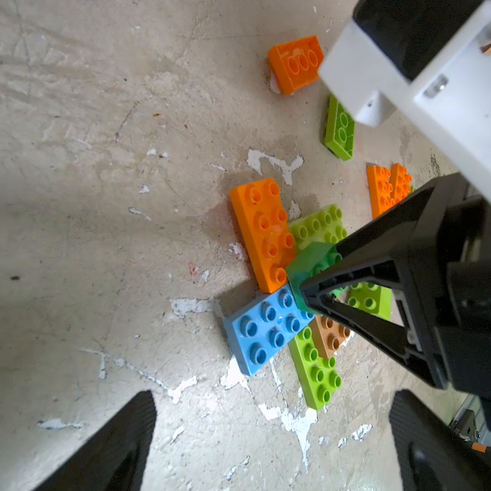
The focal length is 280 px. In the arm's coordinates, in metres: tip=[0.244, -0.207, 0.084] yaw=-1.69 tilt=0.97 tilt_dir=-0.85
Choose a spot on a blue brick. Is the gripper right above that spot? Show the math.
Blue brick: at (262, 327)
Spot straight below the gripper: (178, 371)
Error right in the image: about 0.041 m
Error up in the image: about 0.019 m
Image right, in the arm's axes = (cos(yaw), sin(yaw)) = (cos(-1.69), sin(-1.69)) = (-0.119, -0.993)
Image up, in the arm's axes = (-sin(yaw), cos(yaw)) = (0.993, -0.119)
Move = error right * image right + error up * image up = 0.041 * (-0.119, -0.993) + 0.019 * (0.993, -0.119) = (0.014, -0.043) m
New position = tip + move = (0.244, -0.207) + (0.014, -0.043) = (0.258, -0.250) m
Length of the move = sqrt(0.014^2 + (-0.043)^2) = 0.045 m
Lined up (within 0.02 m)? 0.045 >= 0.02, so no
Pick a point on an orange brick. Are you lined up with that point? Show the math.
Orange brick: at (257, 198)
Spot straight below the gripper: (178, 371)
Error right in the image: about 0.035 m
Error up in the image: about 0.093 m
Image right, in the arm's axes = (cos(yaw), sin(yaw)) = (cos(-1.69), sin(-1.69)) = (-0.119, -0.993)
Image up, in the arm's axes = (-sin(yaw), cos(yaw)) = (0.993, -0.119)
Move = error right * image right + error up * image up = 0.035 * (-0.119, -0.993) + 0.093 * (0.993, -0.119) = (0.088, -0.046) m
New position = tip + move = (0.244, -0.207) + (0.088, -0.046) = (0.332, -0.253) m
Length of the move = sqrt(0.088^2 + (-0.046)^2) = 0.099 m
Lined up (within 0.02 m)? 0.099 >= 0.02, so no
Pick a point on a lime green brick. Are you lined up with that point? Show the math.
Lime green brick: at (321, 382)
Spot straight below the gripper: (178, 371)
Error right in the image: about 0.103 m
Error up in the image: about -0.020 m
Image right, in the arm's axes = (cos(yaw), sin(yaw)) = (cos(-1.69), sin(-1.69)) = (-0.119, -0.993)
Image up, in the arm's axes = (-sin(yaw), cos(yaw)) = (0.993, -0.119)
Move = error right * image right + error up * image up = 0.103 * (-0.119, -0.993) + (-0.020) * (0.993, -0.119) = (-0.032, -0.100) m
New position = tip + move = (0.244, -0.207) + (-0.032, -0.100) = (0.212, -0.307) m
Length of the move = sqrt((-0.032)^2 + (-0.100)^2) = 0.105 m
Lined up (within 0.02 m)? 0.105 >= 0.02, so no
